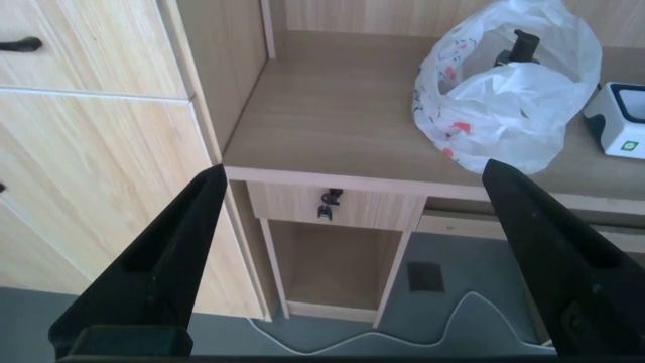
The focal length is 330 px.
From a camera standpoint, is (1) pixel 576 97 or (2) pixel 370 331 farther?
(2) pixel 370 331

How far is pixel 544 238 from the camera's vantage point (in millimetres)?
93

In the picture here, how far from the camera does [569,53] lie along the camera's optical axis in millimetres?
483

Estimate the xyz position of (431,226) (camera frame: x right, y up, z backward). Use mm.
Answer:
(176, -60, -550)

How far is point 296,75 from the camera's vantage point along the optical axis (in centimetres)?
61.5

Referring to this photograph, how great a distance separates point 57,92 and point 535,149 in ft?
2.001

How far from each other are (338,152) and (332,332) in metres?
0.656

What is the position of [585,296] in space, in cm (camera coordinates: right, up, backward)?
(6.0, -2.5, -7.8)

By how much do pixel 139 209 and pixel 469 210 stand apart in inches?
21.74

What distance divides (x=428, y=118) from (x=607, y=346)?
17.19 inches

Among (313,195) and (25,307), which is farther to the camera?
(25,307)

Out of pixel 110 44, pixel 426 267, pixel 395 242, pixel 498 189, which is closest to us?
pixel 498 189

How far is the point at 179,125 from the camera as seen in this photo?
42.3cm

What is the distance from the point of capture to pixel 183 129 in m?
0.427

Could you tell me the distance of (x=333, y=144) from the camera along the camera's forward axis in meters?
0.502

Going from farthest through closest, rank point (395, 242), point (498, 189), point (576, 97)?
1. point (395, 242)
2. point (576, 97)
3. point (498, 189)

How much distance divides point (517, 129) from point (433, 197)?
15.4cm

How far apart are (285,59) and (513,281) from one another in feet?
3.093

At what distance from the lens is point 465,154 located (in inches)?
18.11

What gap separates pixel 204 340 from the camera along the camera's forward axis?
3.073 feet

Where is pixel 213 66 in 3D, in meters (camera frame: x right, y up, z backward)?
(-0.143, 0.159, -0.424)

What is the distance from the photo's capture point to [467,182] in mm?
459

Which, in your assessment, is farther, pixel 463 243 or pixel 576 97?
pixel 463 243
